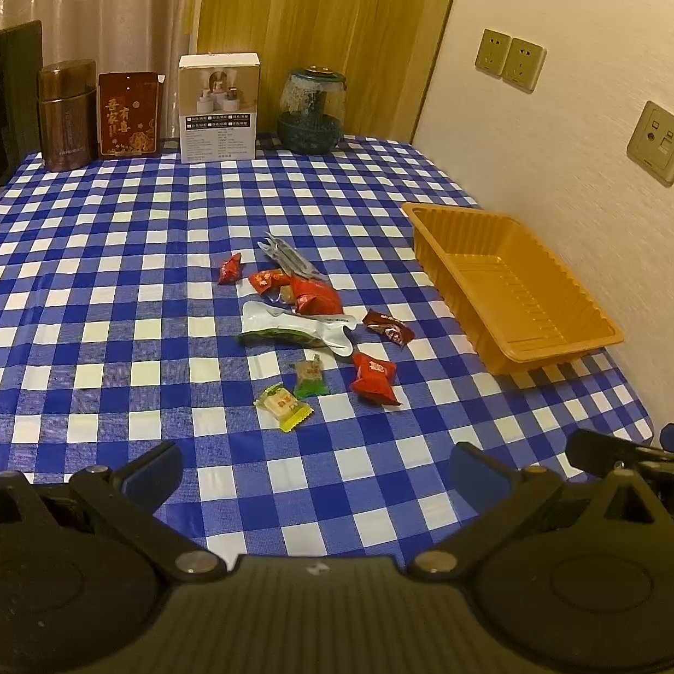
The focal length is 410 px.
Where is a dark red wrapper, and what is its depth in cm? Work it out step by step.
Location: (386, 327)
Edges: (366, 315), (411, 340)
Apparent size = sqrt((411 - 366)^2 + (340 - 315)^2) = 51 px
Actual size ≈ 5.5 cm
Depth = focal length * actual size / apparent size = 410 * 5.5 / 51 = 44.2 cm
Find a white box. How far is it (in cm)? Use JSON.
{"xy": [218, 107], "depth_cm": 59.0}
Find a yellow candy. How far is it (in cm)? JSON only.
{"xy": [282, 406], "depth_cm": 34.2}
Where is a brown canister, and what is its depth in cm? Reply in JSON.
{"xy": [64, 115], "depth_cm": 51.8}
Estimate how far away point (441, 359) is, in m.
0.418
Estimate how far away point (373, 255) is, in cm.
53.0
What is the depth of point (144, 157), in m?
0.647
